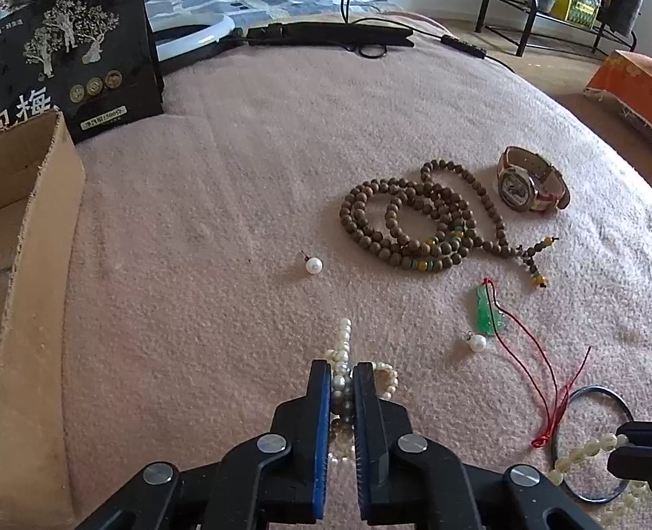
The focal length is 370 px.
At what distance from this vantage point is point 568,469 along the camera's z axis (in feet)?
0.44

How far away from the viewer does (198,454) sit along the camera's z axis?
13.7cm

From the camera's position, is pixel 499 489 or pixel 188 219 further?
pixel 188 219

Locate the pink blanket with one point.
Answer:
(196, 262)

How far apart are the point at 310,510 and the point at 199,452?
3.73 inches

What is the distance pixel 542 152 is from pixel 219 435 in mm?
342

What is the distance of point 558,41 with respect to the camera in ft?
5.90

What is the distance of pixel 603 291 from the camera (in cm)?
19.9

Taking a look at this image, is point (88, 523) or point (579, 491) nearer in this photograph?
point (88, 523)

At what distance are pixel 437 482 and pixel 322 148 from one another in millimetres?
240

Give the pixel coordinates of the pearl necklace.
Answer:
(342, 341)

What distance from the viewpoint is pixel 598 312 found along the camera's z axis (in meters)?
0.19

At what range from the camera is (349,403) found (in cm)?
11.0

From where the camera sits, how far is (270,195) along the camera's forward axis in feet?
0.76

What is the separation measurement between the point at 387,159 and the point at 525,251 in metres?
0.12

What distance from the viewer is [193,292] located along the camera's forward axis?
18.5 centimetres

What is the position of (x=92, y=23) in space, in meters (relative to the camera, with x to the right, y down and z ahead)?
(-0.206, -0.213, 0.217)

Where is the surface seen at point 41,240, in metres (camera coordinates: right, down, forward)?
(-0.147, -0.014, 0.146)
